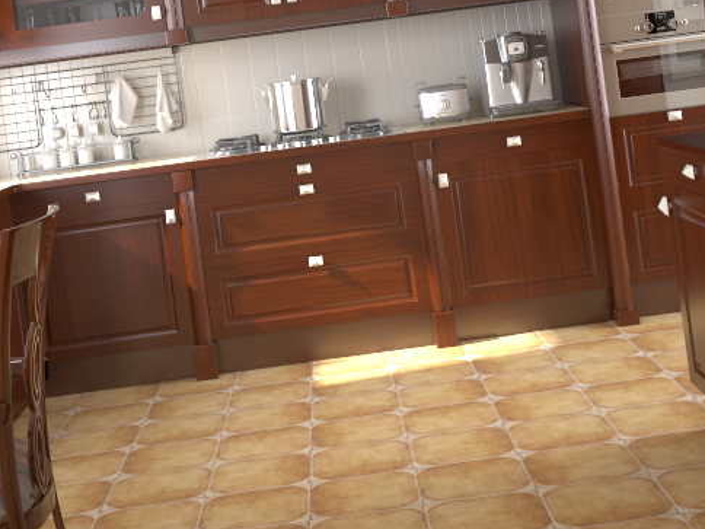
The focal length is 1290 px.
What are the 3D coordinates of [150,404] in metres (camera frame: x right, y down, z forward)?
(-0.71, 0.48, 4.66)

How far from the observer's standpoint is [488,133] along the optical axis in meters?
4.83

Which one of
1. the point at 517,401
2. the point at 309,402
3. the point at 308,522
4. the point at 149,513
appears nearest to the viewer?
the point at 308,522

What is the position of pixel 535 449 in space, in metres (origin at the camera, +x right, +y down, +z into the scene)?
(0.50, 0.49, 3.62)

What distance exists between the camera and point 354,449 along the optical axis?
3834 millimetres

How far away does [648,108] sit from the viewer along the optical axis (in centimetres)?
484

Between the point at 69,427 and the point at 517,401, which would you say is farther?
the point at 69,427

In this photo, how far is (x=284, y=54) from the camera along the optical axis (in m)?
5.33

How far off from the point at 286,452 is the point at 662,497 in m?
1.18

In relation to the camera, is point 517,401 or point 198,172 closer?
point 517,401

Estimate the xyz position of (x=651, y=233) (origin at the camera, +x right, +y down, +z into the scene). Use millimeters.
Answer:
(1129, -118, 4905)

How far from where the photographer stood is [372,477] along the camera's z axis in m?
3.57

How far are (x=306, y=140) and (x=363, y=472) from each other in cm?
172

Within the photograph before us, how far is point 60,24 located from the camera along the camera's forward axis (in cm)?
484

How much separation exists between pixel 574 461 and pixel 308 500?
0.70 meters

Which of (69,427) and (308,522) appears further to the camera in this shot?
(69,427)

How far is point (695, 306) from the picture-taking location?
3.39 meters

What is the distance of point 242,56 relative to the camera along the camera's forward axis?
5.33m

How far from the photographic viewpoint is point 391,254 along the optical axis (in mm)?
4889

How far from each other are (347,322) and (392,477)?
144 cm

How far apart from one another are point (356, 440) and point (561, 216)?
1.42 m

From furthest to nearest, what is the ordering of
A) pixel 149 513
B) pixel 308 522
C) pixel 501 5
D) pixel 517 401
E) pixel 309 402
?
pixel 501 5 > pixel 309 402 > pixel 517 401 > pixel 149 513 > pixel 308 522

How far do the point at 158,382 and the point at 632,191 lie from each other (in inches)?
75.8
